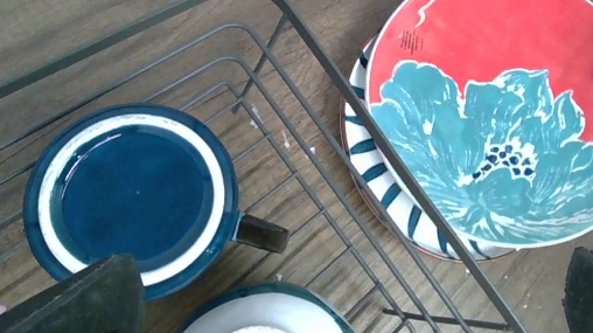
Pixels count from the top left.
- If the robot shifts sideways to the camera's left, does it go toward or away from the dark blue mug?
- Toward.
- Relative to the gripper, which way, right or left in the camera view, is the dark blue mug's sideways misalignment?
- Left.
